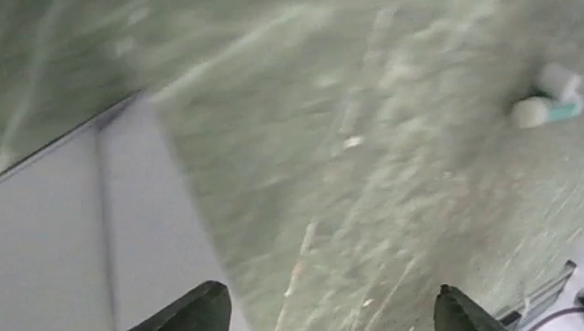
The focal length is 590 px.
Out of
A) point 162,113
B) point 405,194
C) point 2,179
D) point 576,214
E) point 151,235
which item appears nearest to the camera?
point 2,179

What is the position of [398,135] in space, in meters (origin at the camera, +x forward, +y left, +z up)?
(0.296, -0.054, 0.015)

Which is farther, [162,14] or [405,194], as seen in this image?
[405,194]

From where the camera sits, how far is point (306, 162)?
25.5 centimetres

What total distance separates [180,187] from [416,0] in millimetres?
125

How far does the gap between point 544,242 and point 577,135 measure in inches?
6.62

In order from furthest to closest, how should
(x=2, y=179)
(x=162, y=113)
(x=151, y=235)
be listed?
(x=151, y=235), (x=162, y=113), (x=2, y=179)

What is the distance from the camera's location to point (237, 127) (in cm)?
21.8

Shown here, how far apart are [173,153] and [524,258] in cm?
50.0

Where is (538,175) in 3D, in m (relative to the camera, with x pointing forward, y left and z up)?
(0.483, -0.208, -0.008)

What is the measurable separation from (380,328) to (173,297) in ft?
0.705

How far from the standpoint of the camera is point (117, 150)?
0.613 ft

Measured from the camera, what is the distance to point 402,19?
25.2 centimetres

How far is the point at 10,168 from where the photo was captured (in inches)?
6.57

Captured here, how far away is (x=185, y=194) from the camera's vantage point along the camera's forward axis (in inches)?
8.48

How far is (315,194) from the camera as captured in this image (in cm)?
27.2

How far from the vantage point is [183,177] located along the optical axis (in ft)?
0.689

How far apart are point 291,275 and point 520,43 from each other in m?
0.187

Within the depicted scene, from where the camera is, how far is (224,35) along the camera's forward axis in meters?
0.194

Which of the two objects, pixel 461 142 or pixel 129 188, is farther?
pixel 461 142

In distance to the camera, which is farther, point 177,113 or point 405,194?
point 405,194

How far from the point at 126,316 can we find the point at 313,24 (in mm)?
128

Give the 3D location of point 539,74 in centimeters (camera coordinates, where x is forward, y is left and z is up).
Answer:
(37.9, -16.2, 5.9)
